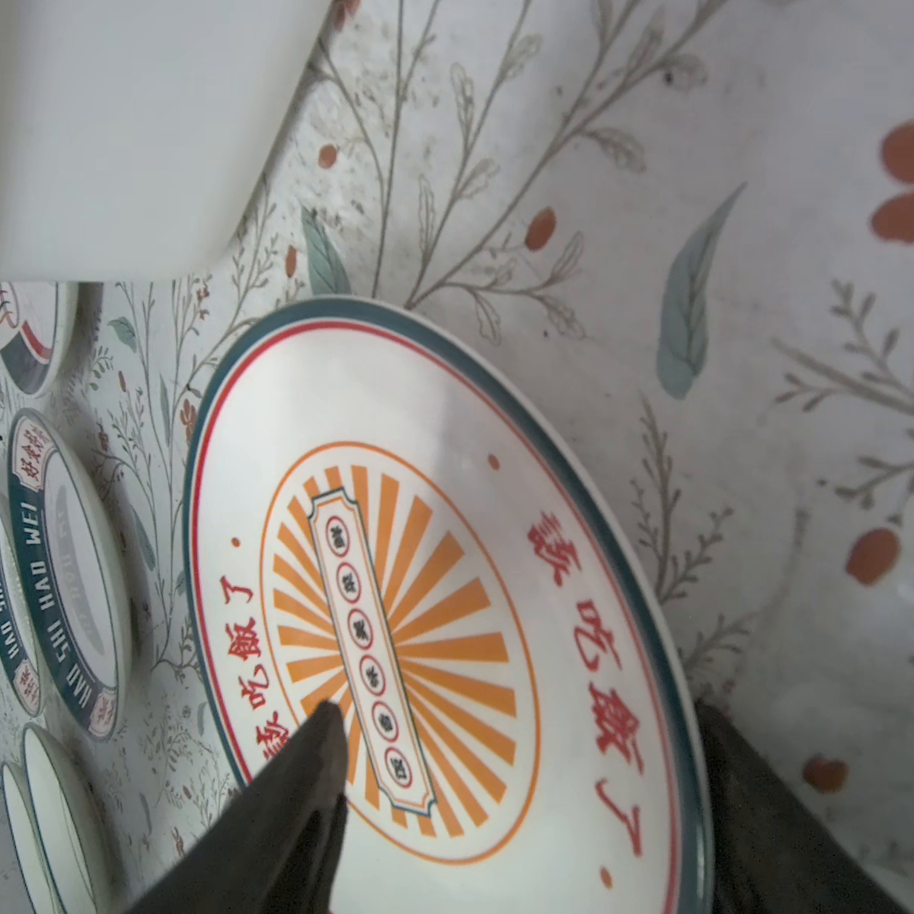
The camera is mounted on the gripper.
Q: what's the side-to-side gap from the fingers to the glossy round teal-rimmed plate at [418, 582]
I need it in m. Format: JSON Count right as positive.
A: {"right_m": -0.025}
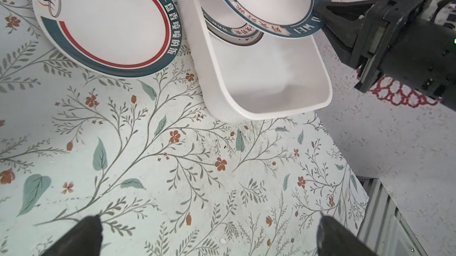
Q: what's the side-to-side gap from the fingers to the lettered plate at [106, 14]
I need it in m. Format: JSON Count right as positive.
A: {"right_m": -0.139}
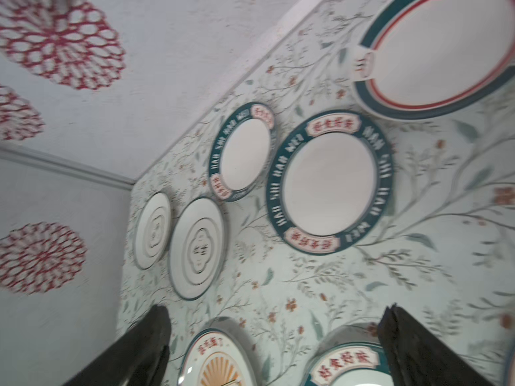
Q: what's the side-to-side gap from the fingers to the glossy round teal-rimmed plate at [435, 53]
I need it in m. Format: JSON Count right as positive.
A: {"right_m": 0.181}
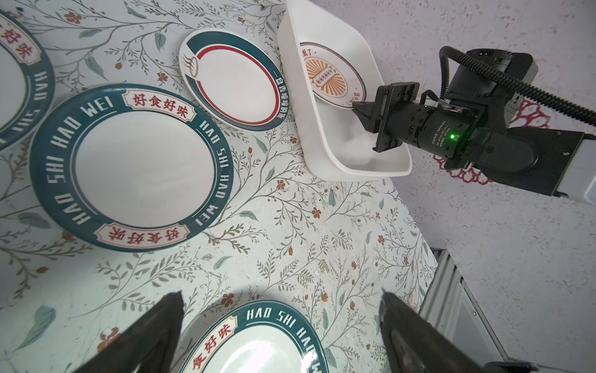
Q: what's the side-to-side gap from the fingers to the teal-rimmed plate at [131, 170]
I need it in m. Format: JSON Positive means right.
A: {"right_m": -0.163}
